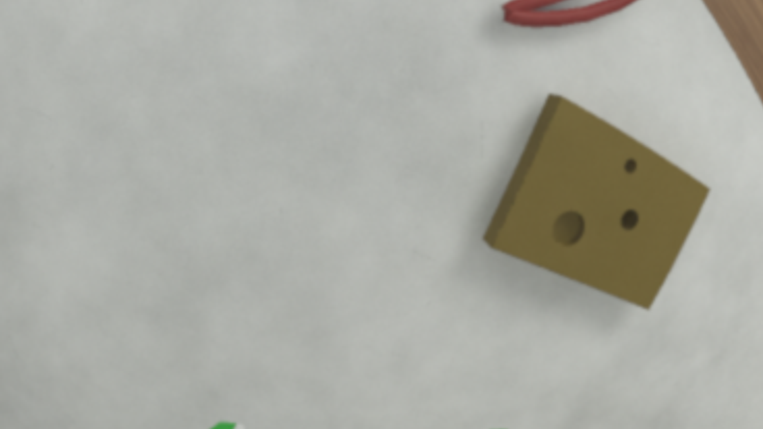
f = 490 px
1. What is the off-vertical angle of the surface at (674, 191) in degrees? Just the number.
90
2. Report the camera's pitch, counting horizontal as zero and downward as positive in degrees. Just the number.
72
